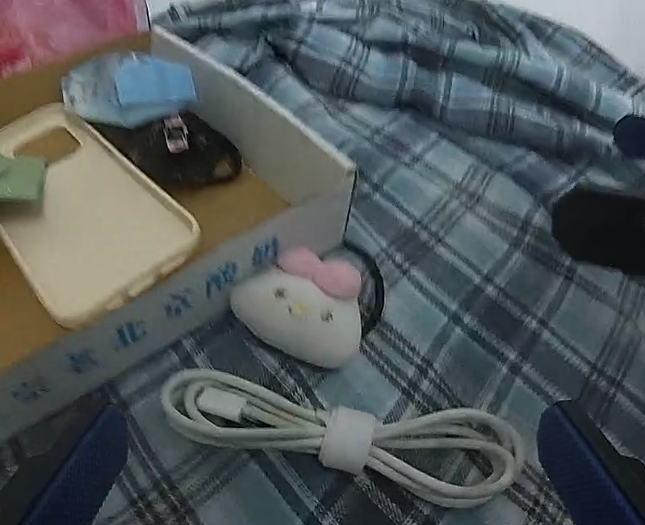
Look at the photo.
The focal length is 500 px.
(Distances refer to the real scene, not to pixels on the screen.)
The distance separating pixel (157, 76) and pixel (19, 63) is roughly 141 millimetres.
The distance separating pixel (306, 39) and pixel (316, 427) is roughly 248 millimetres.
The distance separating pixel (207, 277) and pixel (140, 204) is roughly 76 millimetres.
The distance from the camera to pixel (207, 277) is 159 millimetres.
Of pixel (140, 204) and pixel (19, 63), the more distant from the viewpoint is pixel (19, 63).
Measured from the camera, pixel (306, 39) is 298 millimetres away.
